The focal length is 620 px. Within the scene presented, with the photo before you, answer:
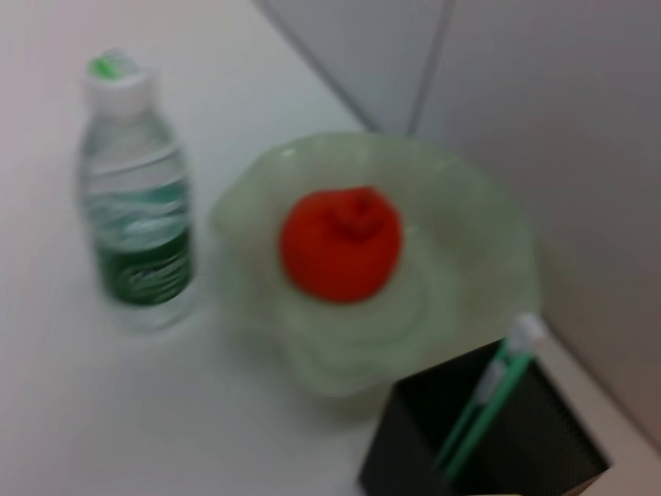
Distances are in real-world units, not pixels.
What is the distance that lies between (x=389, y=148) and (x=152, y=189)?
0.197 metres

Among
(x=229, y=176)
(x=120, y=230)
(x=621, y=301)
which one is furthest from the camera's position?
(x=229, y=176)

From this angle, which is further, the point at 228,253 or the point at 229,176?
the point at 229,176

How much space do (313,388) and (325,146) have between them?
0.174 meters

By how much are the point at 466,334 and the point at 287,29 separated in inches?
15.27

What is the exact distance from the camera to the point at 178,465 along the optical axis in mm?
352

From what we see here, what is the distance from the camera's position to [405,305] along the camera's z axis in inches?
17.13

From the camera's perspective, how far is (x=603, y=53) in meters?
0.348

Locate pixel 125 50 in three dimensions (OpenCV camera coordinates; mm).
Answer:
(-196, -184, 584)

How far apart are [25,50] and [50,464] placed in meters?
0.392

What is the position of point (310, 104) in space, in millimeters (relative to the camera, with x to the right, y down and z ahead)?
(-25, -131, 569)

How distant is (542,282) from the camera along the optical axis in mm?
444

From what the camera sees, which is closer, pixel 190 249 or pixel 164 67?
pixel 190 249

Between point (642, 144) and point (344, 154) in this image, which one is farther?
point (344, 154)

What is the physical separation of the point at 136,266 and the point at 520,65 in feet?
0.874

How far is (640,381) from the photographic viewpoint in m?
0.399

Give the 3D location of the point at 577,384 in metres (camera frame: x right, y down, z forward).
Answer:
(0.158, 0.089, 0.415)

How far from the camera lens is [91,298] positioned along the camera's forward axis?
41.4cm

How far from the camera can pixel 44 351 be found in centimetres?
38.6

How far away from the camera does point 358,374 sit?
0.401 metres

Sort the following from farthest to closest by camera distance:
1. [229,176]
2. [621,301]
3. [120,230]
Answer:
1. [229,176]
2. [621,301]
3. [120,230]

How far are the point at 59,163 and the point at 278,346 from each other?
0.762ft

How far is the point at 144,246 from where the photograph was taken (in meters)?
0.339
